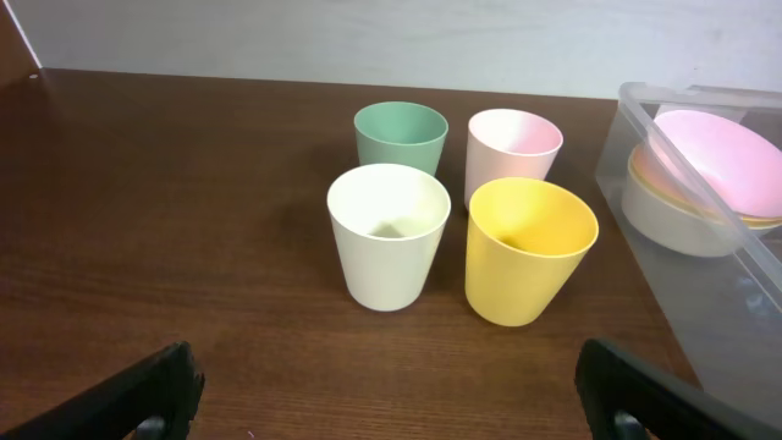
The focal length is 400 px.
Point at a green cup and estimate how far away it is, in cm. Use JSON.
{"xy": [400, 127], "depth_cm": 36.7}
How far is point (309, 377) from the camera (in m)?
0.249
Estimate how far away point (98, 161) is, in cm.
42.1
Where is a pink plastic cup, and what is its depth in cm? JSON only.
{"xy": [515, 139], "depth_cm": 36.0}
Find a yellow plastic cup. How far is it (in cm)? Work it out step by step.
Location: (533, 224)
Endpoints: (470, 305), (557, 185)
Size in pixels = √((557 − 470)² + (305 − 185)²) = 148 px
True size ≈ 10.2 cm
Distance = focal length × true size / size in pixels = 400 × 10.2 / 148 = 27.6 cm
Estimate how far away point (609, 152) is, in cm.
39.8
